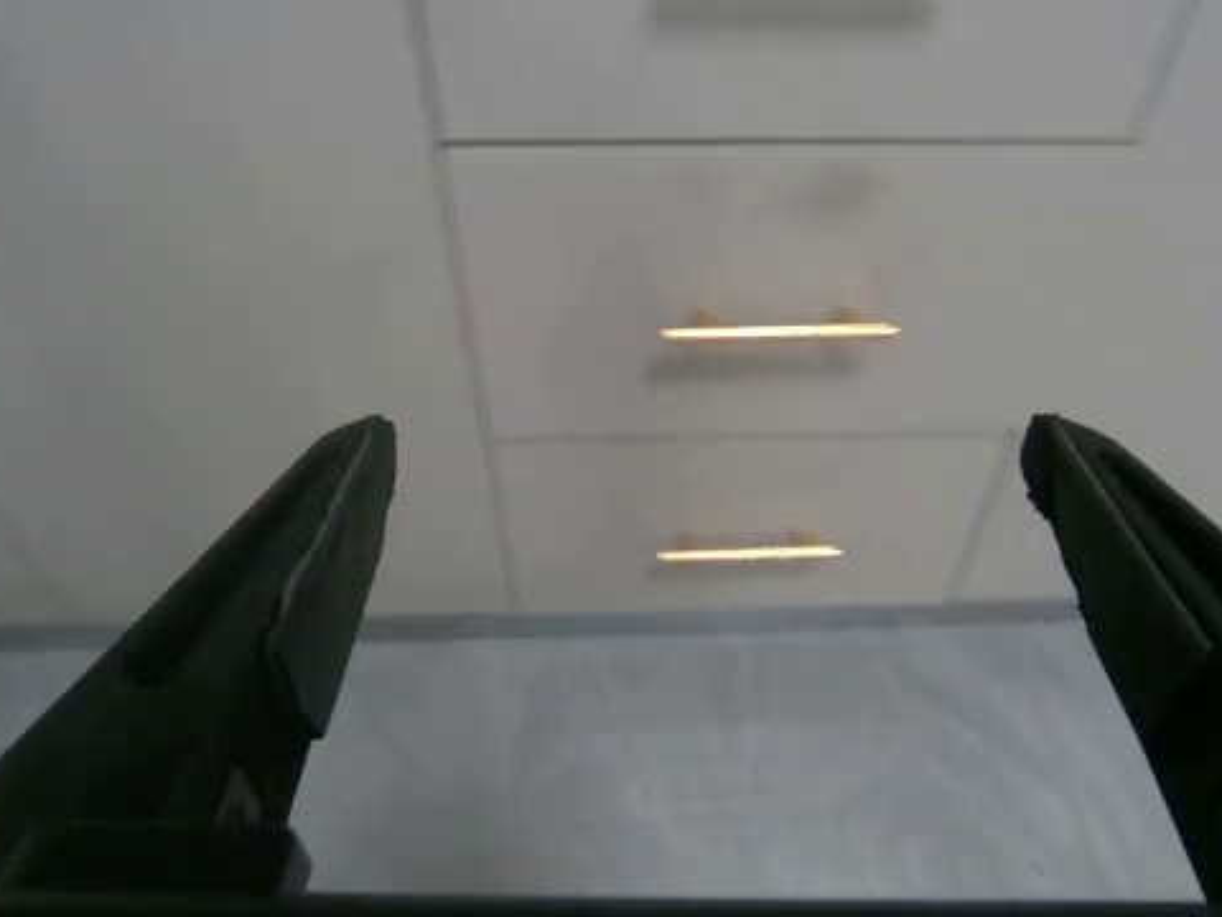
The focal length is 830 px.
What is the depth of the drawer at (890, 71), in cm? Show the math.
True size ≈ 39.4 cm
Endpoints: (439, 71), (1162, 71)
Apparent size = 1162 − 439 = 723 px
Depth = focal length × true size / apparent size = 830 × 39.4 / 723 = 45.2 cm
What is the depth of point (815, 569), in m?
0.766
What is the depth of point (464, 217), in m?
0.493
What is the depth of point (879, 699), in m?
0.780
